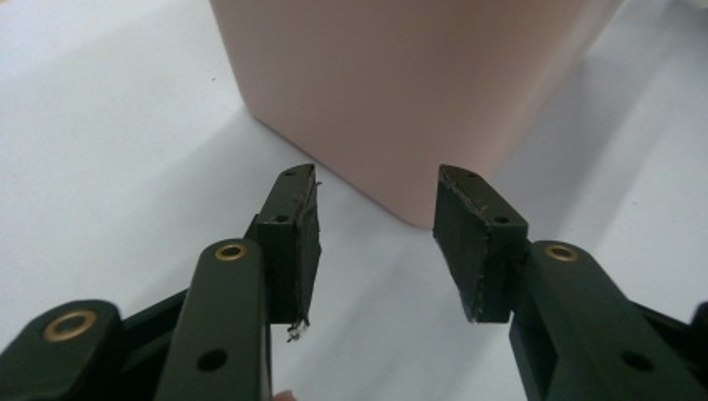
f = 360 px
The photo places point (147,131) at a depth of 8.3 inches.
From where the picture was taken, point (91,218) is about 7.1 inches away.
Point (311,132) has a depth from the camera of 7.2 inches.
